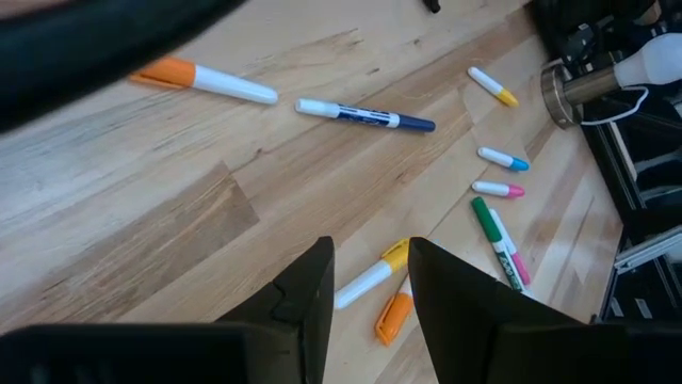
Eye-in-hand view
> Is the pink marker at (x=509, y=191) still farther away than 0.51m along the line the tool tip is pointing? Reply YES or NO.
NO
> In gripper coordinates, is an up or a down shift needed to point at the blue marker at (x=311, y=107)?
up
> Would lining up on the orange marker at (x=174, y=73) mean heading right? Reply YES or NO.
NO
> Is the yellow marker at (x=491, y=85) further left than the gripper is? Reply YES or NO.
NO
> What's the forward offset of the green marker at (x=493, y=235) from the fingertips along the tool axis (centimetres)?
20.3cm
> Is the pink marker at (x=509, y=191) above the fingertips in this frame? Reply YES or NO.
YES
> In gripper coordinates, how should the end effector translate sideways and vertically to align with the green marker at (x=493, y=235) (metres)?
0.134m right, 0.094m down
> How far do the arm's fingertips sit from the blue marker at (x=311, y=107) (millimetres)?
153mm
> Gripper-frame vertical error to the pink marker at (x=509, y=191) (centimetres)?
6.4cm down
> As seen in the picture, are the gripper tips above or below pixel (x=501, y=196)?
below
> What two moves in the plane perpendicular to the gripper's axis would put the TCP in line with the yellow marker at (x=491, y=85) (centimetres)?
15.8cm right, 3.9cm up
